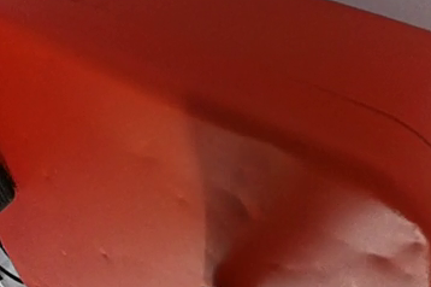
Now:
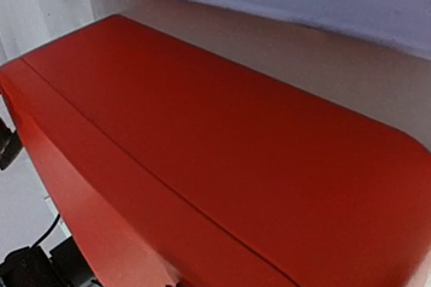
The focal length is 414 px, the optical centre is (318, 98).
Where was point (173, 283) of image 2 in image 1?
on the gripper
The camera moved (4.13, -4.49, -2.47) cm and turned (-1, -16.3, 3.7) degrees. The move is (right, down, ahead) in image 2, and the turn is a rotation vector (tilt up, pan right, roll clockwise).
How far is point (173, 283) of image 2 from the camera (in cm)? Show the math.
In image 1: it moves with the camera, so can't triangulate
Depth by eye: about 9.2 cm
